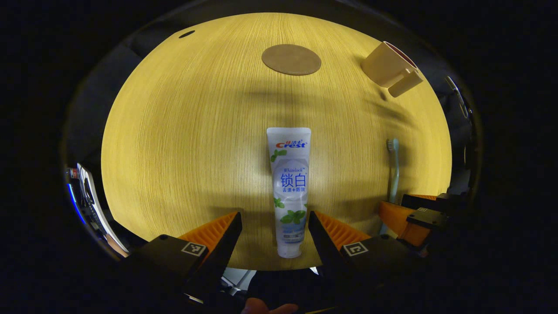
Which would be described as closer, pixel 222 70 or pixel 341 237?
pixel 341 237

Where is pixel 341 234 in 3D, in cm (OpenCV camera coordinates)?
(5.3, 7.1, 9.3)

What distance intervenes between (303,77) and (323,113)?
70 mm

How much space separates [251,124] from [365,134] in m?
0.160

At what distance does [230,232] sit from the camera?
108mm

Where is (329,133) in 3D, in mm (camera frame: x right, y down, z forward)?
(65, -39, 169)

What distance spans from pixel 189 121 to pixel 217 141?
0.191 ft

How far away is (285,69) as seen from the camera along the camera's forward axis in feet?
0.539

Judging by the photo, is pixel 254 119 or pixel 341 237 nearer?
pixel 341 237

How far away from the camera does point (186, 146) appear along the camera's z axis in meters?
0.156

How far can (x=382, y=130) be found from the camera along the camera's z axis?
0.176m

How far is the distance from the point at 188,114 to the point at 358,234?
25.2 cm

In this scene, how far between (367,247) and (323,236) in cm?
4.8

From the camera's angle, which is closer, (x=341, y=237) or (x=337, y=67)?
(x=341, y=237)

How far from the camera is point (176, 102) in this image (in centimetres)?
15.5

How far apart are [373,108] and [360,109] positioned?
0.031m

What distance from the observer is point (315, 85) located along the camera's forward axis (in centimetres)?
17.0

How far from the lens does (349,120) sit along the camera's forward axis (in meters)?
0.172

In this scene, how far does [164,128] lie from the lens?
154 millimetres

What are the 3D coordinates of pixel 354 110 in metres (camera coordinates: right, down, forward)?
(0.112, -0.083, 0.173)

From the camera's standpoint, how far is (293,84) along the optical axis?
16.7cm
